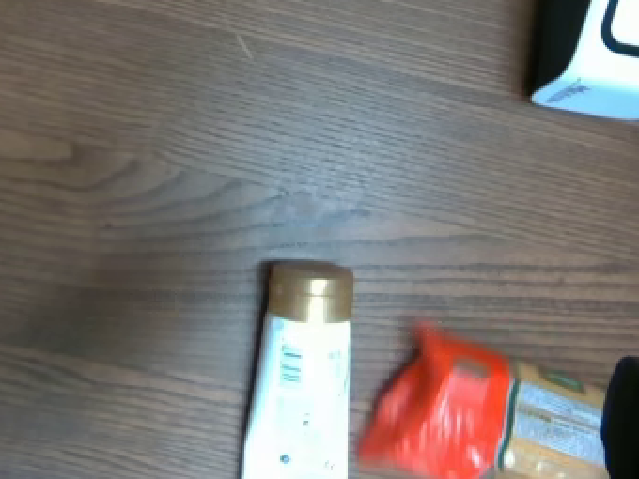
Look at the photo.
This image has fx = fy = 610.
Q1. Where's the package seen at (487,421) relative to the claw, left or right?
A1. Right

Q2. How far in the gripper's pointing direction does the package seen at (487,421) lie beyond the fingertips in millimeters?
A2. 185 millimetres

Q3. In the end effector frame, what up/down move lines me up with the package seen at (487,421) in millimeters?
A3. 213 millimetres down

